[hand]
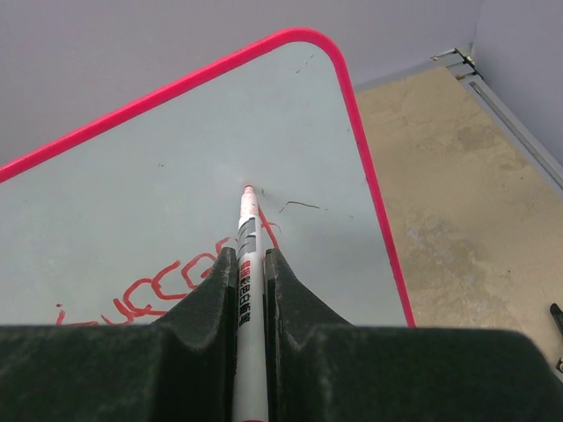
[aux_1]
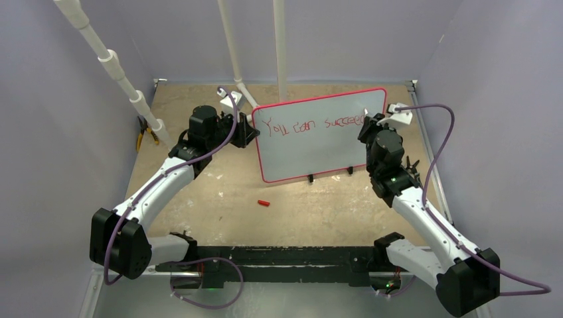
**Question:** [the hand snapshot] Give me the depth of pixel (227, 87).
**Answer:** ~6.6 in

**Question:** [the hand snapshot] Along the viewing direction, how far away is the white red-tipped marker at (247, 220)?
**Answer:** ~6.3 in

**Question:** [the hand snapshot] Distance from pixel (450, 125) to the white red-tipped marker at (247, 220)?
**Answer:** ~17.3 in

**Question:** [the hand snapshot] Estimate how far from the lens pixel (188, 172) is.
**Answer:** ~6.9 in

